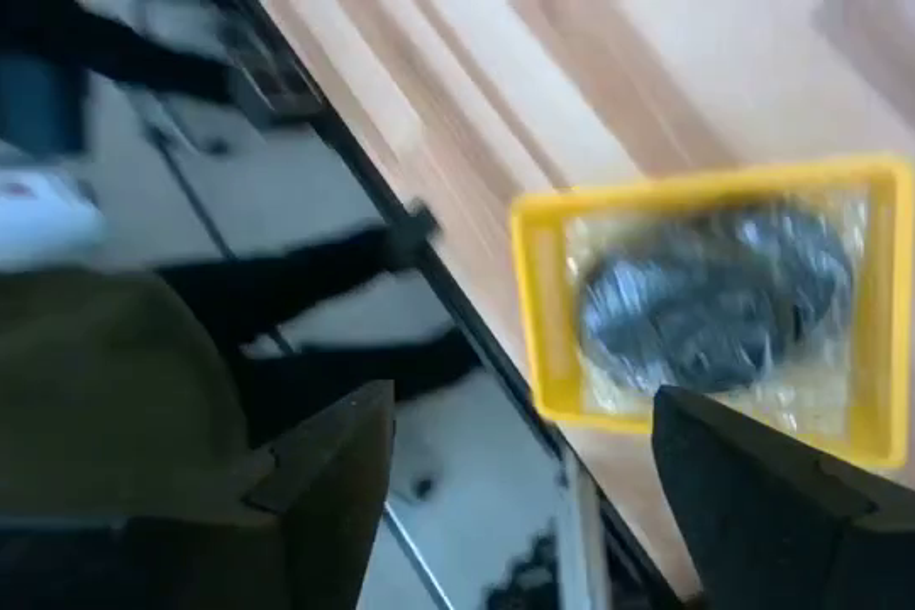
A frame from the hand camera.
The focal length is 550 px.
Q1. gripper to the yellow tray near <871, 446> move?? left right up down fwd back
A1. 13.9 centimeters right; 6.4 centimeters down; 7.8 centimeters forward

